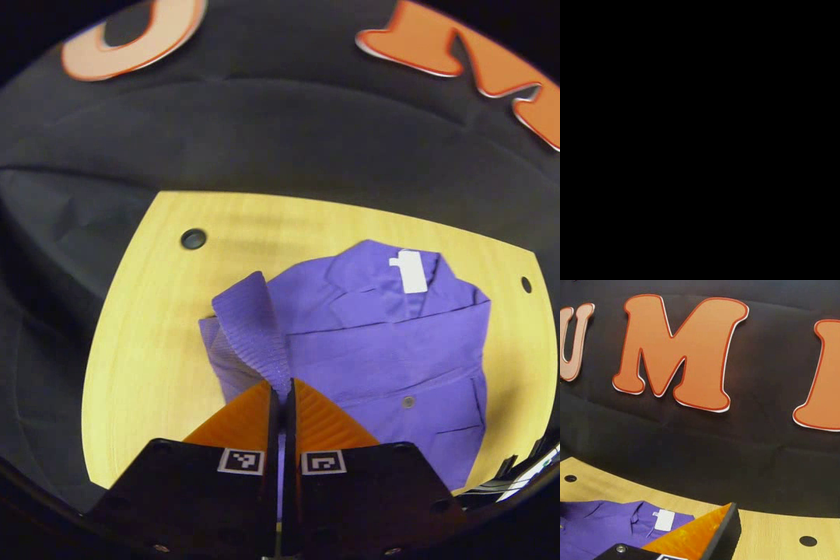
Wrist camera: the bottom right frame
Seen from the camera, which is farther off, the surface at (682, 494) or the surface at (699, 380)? surface at (682, 494)
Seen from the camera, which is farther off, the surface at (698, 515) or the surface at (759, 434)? surface at (698, 515)
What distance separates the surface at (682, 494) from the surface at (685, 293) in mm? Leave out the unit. 687
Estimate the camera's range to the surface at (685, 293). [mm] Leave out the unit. 488
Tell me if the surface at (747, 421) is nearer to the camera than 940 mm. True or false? true
